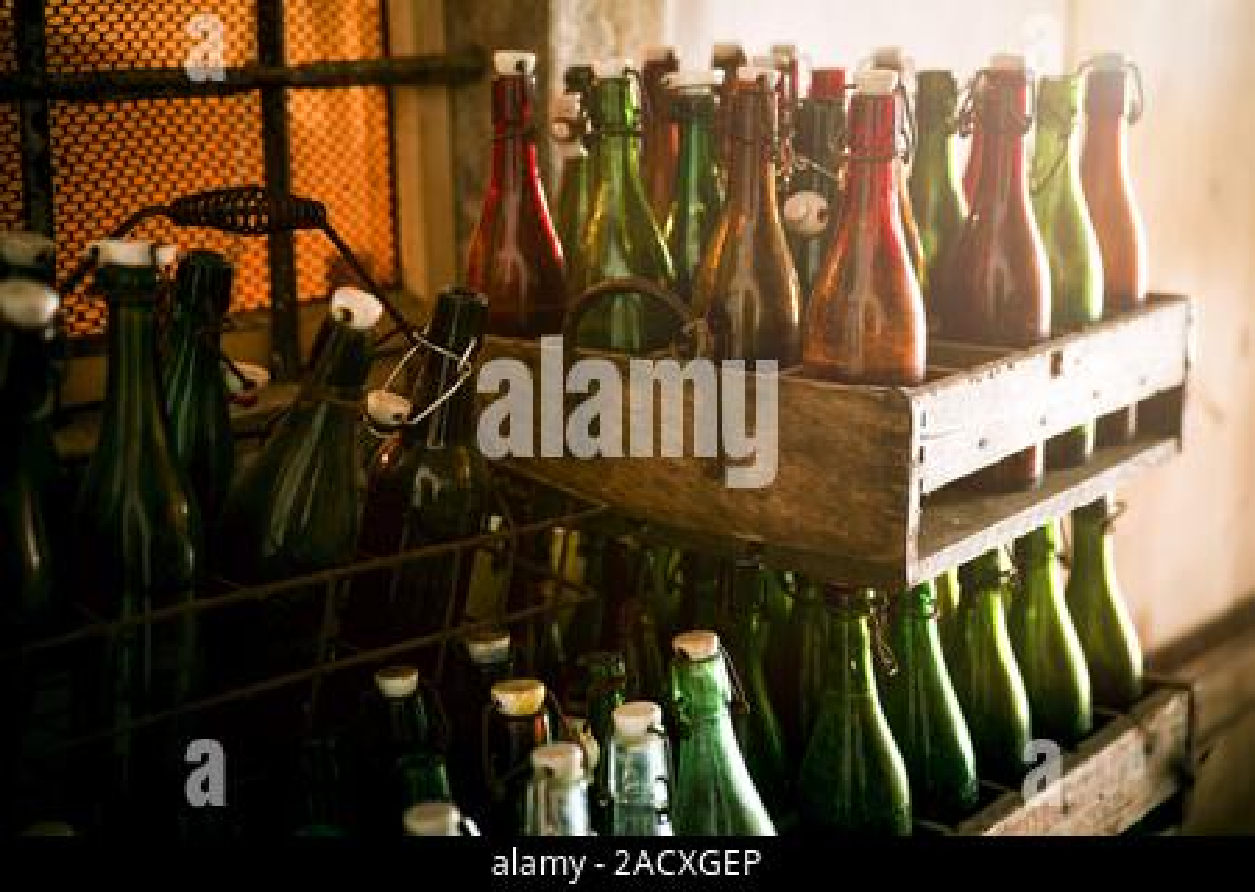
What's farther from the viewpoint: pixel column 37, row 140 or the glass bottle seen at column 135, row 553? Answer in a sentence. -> Looking at pixel column 37, row 140 and the glass bottle seen at column 135, row 553, the one further back is pixel column 37, row 140.
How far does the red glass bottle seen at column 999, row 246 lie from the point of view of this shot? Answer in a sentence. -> The depth of the red glass bottle seen at column 999, row 246 is 5.2 ft.
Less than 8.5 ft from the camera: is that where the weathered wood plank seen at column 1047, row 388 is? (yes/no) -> Yes.
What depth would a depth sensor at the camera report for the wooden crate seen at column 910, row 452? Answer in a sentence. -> The distance between the lens and the wooden crate seen at column 910, row 452 is 4.6 ft.
